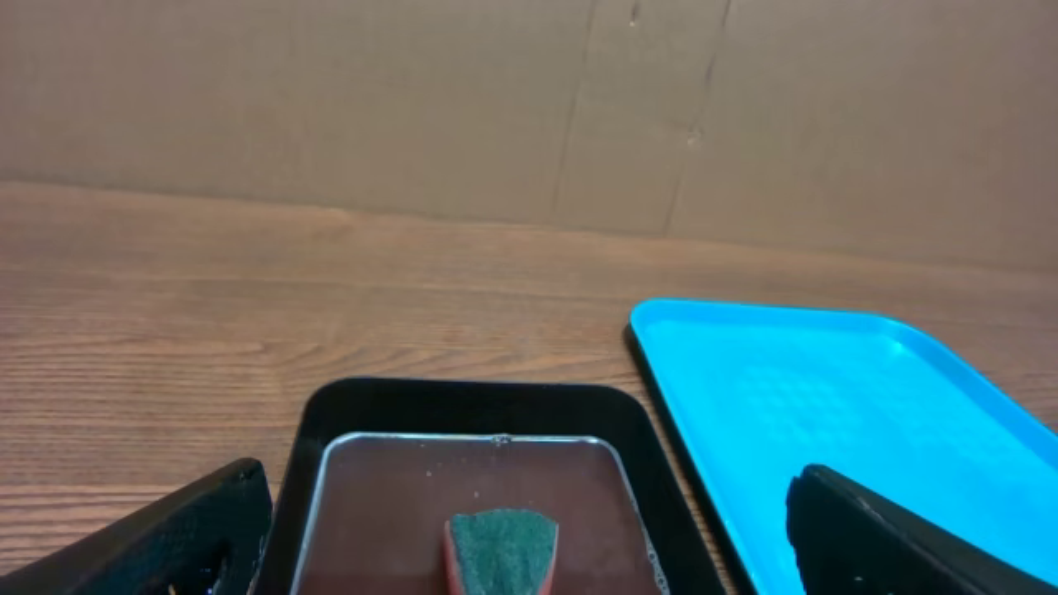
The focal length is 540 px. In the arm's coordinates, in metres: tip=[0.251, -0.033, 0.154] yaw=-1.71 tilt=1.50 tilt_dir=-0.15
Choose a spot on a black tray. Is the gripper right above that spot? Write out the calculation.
Black tray: pixel (376, 405)
Spot straight below the gripper: below the image
Offset right in the image ~ -0.065 m
Offset up in the image ~ 0.168 m
Image right, in the arm's axes = (cos(yaw), sin(yaw)) = (cos(-1.71), sin(-1.71)) = (-0.139, -0.990)
Image up, in the arm's axes = (-sin(yaw), cos(yaw)) = (0.990, -0.139)
Move = offset right * image right + offset up * image up = -0.065 * (-0.139, -0.990) + 0.168 * (0.990, -0.139) = (0.175, 0.041) m
New position = tip + move = (0.251, -0.033) + (0.175, 0.041) = (0.426, 0.008) m
Length of the move = sqrt(0.175**2 + 0.041**2) = 0.180 m
Lined up (within 0.02 m)? 0.180 >= 0.02, so no
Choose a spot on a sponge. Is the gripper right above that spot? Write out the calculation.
Sponge: pixel (501, 542)
Spot straight below the gripper: below the image
Offset right in the image ~ 0.011 m
Offset up in the image ~ 0.086 m
Image right, in the arm's axes = (cos(yaw), sin(yaw)) = (cos(-1.71), sin(-1.71)) = (-0.139, -0.990)
Image up, in the arm's axes = (-sin(yaw), cos(yaw)) = (0.990, -0.139)
Move = offset right * image right + offset up * image up = 0.011 * (-0.139, -0.990) + 0.086 * (0.990, -0.139) = (0.084, -0.023) m
New position = tip + move = (0.251, -0.033) + (0.084, -0.023) = (0.335, -0.056) m
Length of the move = sqrt(0.084**2 + (-0.023)**2) = 0.087 m
Lined up (within 0.02 m)? 0.087 >= 0.02, so no
